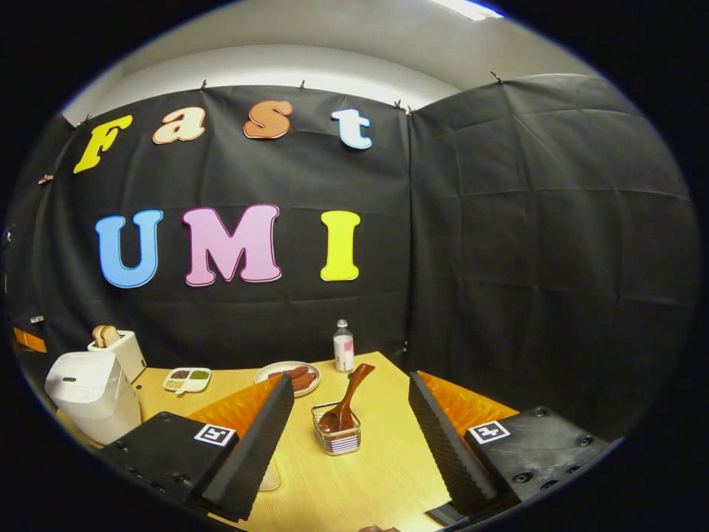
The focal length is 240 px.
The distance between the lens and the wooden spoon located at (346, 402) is 37.7 cm.
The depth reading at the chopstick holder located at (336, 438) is 30.5 cm.
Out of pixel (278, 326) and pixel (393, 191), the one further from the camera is pixel (393, 191).
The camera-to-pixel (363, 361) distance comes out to 75.8 cm.
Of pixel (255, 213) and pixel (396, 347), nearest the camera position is pixel (255, 213).
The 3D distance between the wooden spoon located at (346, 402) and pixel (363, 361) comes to 39.3 cm.
